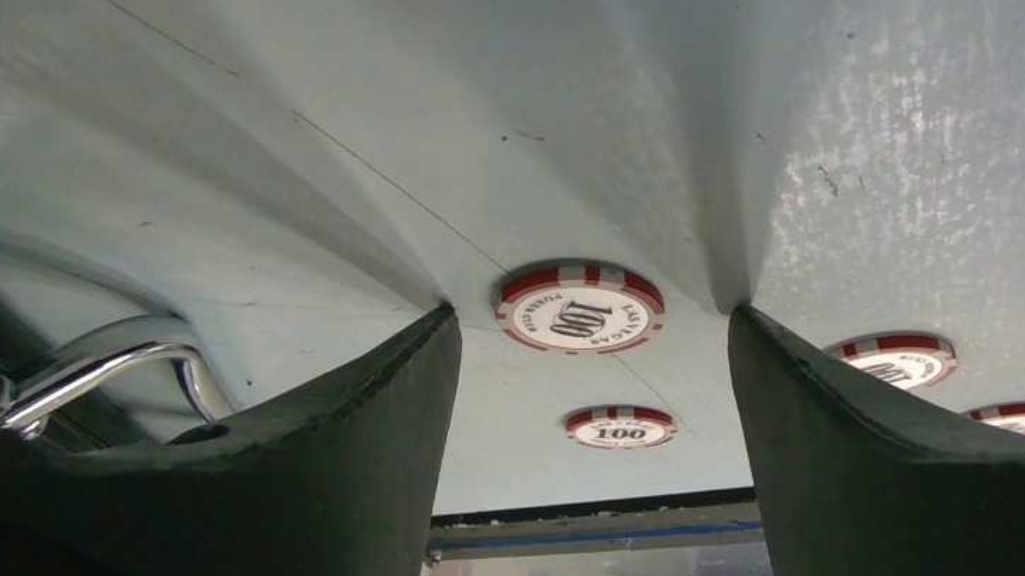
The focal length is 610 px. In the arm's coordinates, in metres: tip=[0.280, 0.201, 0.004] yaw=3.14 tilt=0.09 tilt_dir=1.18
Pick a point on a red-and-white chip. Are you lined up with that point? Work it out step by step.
Red-and-white chip: pixel (575, 309)
Going straight down, the gripper lands at: (591, 319)
Error right in the image ~ -0.004 m
Error up in the image ~ 0.009 m
Image right, in the arm's axes = (cos(yaw), sin(yaw)) = (cos(3.14), sin(3.14)) = (-1.000, 0.002)
Image up, in the arm's axes = (-sin(yaw), cos(yaw)) = (-0.002, -1.000)
Move = error right * image right + error up * image up = -0.004 * (-1.000, 0.002) + 0.009 * (-0.002, -1.000) = (0.004, -0.009) m
New position = tip + move = (0.280, 0.201) + (0.004, -0.009) = (0.284, 0.192) m
Distance to move = sqrt(0.004**2 + (-0.009)**2) = 0.010 m
Lined up (within 0.02 m)? 0.010 < 0.02, so yes
